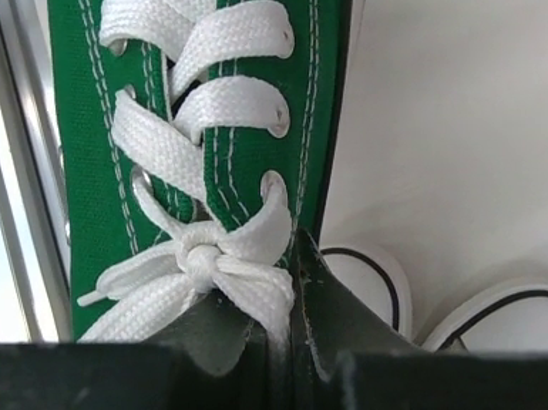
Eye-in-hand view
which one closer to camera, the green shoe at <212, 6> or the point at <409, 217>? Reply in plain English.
The green shoe at <212, 6> is nearer.
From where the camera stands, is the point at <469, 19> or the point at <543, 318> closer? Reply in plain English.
Should be the point at <543, 318>.
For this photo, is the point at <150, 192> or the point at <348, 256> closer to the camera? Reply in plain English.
The point at <150, 192>.
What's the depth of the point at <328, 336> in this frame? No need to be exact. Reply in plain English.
It's about 81 millimeters away.
